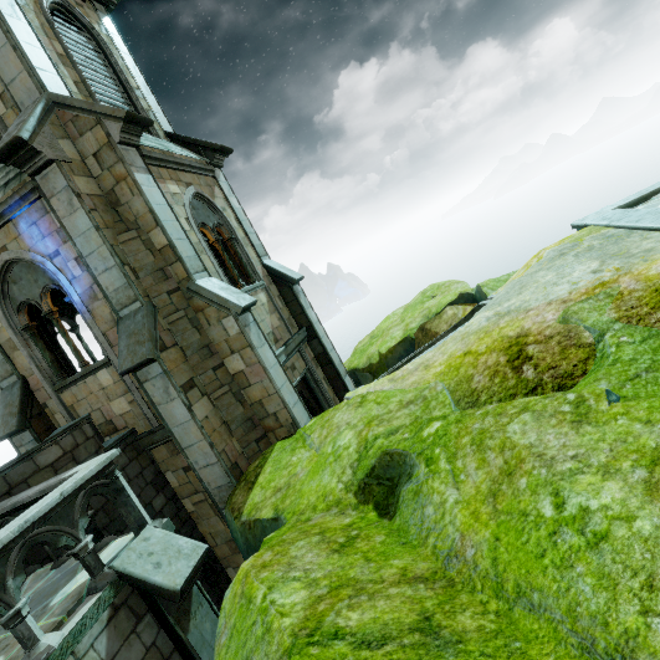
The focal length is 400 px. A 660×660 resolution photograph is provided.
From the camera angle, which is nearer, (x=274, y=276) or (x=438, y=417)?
(x=438, y=417)

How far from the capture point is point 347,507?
218 inches

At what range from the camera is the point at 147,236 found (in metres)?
9.15

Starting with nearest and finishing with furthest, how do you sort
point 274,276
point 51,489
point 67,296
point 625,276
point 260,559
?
point 260,559 < point 625,276 < point 51,489 < point 67,296 < point 274,276

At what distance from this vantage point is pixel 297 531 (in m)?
5.32

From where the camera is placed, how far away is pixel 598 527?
2774 millimetres

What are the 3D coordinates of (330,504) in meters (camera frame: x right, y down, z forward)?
(0.01, 2.45, 5.73)

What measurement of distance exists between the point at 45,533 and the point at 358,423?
424cm

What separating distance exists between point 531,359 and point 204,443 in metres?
6.84

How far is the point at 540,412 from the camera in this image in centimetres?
391

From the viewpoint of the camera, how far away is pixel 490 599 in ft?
10.3

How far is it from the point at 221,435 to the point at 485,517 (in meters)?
6.90

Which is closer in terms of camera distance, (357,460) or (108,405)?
(357,460)

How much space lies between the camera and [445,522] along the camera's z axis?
12.6 feet

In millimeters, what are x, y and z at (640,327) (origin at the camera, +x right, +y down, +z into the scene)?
(3583, -33, 4444)

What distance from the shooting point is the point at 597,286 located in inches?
215

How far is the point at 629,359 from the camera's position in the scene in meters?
4.12

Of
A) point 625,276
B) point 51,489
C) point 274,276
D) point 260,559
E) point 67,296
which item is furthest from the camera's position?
point 274,276

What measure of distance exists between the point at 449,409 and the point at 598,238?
5.21m

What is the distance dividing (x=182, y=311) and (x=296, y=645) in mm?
7519

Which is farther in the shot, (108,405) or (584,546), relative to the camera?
(108,405)

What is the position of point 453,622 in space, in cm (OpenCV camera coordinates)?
(92, 215, 300)

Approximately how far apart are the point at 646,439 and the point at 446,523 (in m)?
1.85
